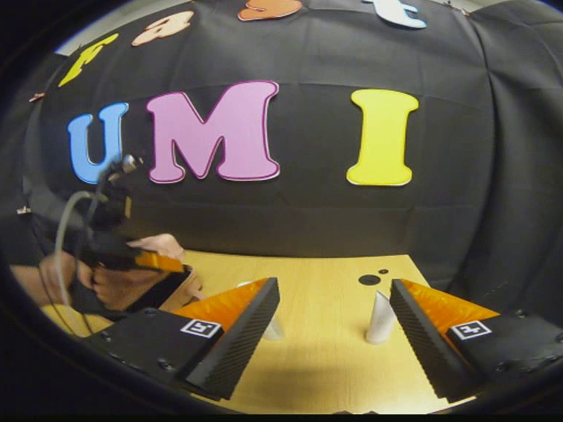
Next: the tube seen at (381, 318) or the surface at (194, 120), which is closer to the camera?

It's the tube seen at (381, 318).

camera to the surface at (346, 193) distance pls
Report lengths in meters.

Looks like 0.499 meters.

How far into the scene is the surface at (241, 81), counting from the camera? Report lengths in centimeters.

The camera is 41.4 centimeters from the surface at (241, 81).

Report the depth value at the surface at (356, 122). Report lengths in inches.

The depth is 16.7 inches.

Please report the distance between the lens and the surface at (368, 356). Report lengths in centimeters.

Looks like 26.5 centimeters.

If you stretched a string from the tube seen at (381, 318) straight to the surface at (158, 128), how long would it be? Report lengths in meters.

Looks like 0.689 meters.

